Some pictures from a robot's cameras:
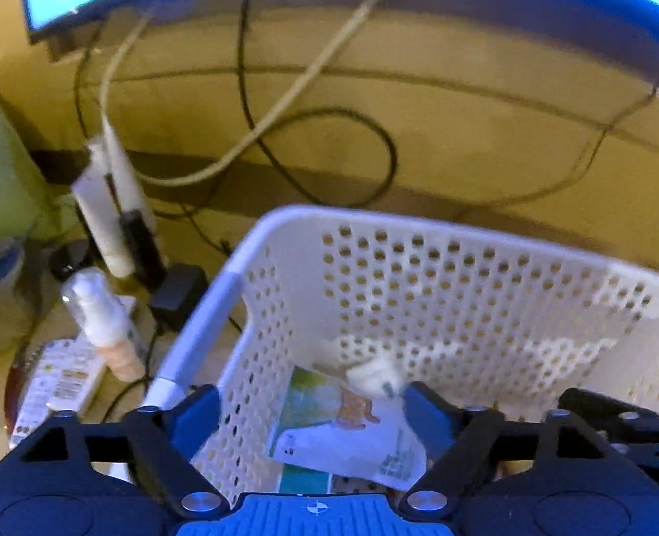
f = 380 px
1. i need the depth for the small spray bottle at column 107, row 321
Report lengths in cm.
approx. 29.1 cm
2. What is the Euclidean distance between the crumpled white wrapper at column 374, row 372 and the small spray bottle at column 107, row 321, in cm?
approx. 23.4 cm
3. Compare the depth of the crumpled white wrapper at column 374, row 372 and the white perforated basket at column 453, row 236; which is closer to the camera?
the white perforated basket
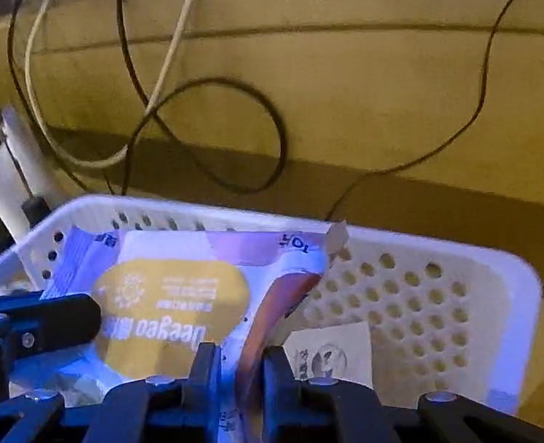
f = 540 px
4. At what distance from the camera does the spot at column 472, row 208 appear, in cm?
approx. 37.9 cm
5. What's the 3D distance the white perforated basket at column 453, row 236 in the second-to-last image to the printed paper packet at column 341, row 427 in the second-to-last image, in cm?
approx. 15.0 cm
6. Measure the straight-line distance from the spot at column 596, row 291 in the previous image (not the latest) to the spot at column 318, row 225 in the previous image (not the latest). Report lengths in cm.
approx. 19.4 cm
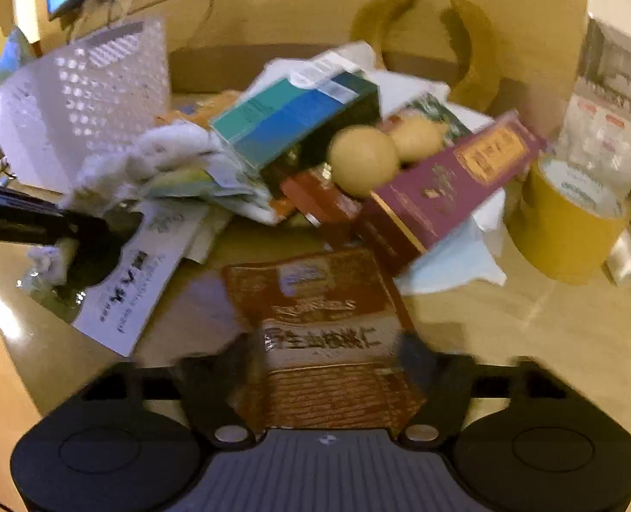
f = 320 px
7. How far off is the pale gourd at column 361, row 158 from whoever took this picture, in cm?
approx. 17.0 cm
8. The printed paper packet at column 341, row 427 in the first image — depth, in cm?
approx. 25.2 cm
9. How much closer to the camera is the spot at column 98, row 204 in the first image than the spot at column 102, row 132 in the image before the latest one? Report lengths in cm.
31.6 cm
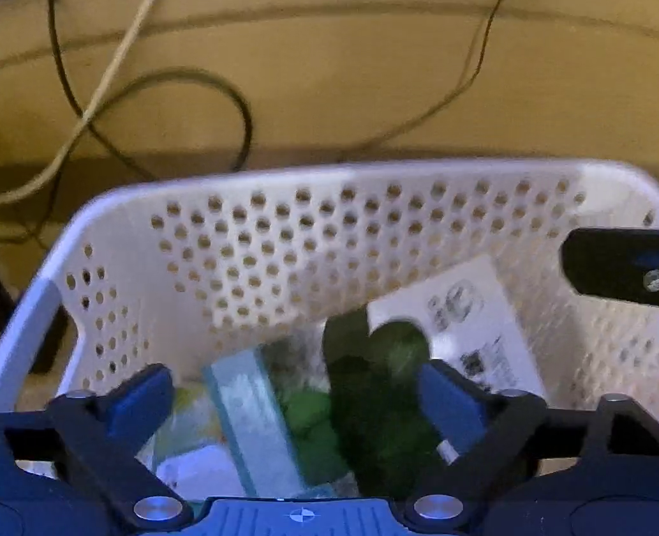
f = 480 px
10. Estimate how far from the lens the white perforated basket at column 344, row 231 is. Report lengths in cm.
approx. 25.3 cm
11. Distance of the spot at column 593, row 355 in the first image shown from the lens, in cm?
approx. 23.9 cm
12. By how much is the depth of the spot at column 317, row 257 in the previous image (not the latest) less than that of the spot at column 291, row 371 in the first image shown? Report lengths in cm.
8.6 cm
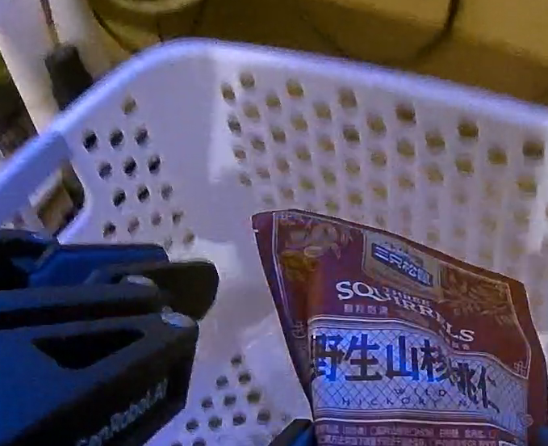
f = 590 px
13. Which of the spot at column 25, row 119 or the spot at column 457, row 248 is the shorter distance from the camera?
the spot at column 457, row 248
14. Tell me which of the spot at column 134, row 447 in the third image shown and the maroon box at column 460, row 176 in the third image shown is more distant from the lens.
the maroon box at column 460, row 176 in the third image shown
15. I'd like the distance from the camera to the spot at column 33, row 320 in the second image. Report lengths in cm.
approx. 16.4 cm
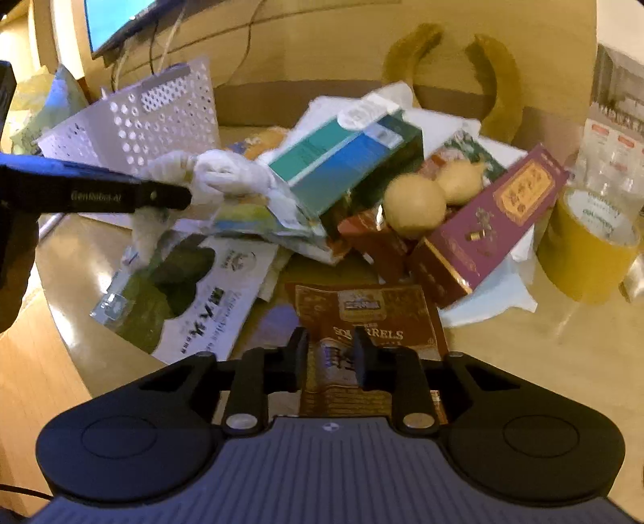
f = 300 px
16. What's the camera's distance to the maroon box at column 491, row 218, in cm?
approx. 17.8 cm
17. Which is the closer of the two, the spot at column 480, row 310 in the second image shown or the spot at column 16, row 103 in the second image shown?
the spot at column 480, row 310 in the second image shown
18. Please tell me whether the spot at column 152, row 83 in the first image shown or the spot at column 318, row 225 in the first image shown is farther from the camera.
the spot at column 152, row 83 in the first image shown
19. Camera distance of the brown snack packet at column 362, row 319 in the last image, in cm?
approx. 18.9 cm
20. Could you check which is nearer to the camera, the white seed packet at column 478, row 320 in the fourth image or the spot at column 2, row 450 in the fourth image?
the spot at column 2, row 450 in the fourth image
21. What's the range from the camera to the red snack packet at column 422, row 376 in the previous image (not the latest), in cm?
approx. 12.8 cm
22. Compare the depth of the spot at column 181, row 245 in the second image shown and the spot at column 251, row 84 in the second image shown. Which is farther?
the spot at column 251, row 84 in the second image shown
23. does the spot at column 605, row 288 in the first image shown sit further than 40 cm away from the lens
no
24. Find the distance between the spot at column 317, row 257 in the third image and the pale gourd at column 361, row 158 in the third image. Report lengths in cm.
approx. 6.6 cm
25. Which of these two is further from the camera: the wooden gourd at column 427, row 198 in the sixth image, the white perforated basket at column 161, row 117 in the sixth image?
the white perforated basket
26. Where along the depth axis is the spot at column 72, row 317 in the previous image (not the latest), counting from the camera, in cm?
approx. 10.3 cm
